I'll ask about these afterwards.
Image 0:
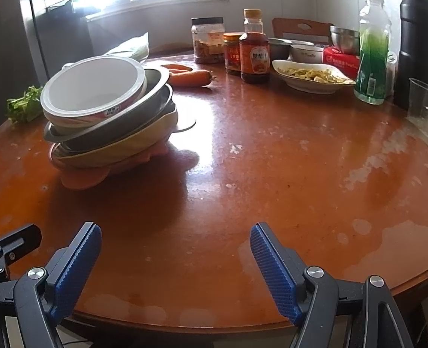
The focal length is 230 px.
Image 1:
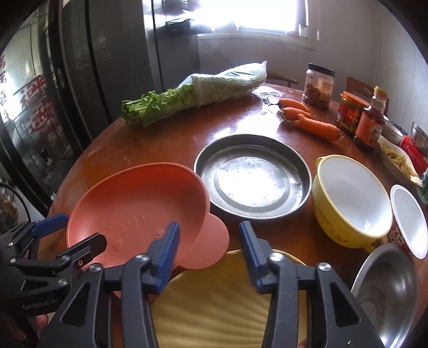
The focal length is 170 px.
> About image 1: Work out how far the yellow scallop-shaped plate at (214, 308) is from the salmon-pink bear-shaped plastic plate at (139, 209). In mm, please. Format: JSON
{"answer_mm": 126}
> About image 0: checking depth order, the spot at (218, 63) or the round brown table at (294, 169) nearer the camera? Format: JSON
{"answer": "round brown table at (294, 169)"}
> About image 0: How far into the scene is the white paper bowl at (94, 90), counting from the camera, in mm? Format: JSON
{"answer_mm": 228}
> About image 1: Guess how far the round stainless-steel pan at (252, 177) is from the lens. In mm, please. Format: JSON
{"answer_mm": 204}
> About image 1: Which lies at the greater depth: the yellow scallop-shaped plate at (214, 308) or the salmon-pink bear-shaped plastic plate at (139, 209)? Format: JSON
{"answer": "salmon-pink bear-shaped plastic plate"}
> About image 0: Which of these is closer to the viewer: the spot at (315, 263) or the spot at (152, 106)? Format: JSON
{"answer": "spot at (315, 263)"}
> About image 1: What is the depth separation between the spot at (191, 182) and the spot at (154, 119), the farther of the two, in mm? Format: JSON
{"answer_mm": 135}
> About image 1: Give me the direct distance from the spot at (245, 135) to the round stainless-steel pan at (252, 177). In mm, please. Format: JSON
{"answer_mm": 66}
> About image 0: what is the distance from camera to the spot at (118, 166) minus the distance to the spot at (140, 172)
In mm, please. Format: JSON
{"answer_mm": -36}
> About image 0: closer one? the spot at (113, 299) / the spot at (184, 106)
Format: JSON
{"answer": "spot at (113, 299)"}
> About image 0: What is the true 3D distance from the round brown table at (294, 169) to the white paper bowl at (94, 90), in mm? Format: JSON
{"answer_mm": 236}
